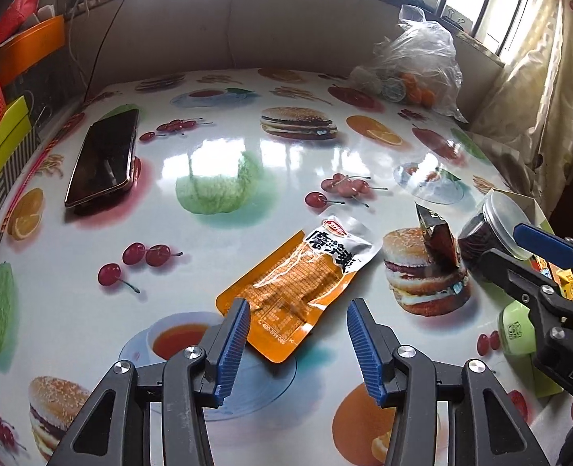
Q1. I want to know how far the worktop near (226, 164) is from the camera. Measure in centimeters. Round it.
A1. 22cm

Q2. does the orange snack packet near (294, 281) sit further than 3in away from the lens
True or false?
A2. true

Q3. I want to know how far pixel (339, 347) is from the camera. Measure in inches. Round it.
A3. 5in

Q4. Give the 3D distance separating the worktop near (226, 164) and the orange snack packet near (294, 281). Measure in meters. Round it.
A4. 0.13m

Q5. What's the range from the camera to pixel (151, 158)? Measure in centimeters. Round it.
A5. 22cm

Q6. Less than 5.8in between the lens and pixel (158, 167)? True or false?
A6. false

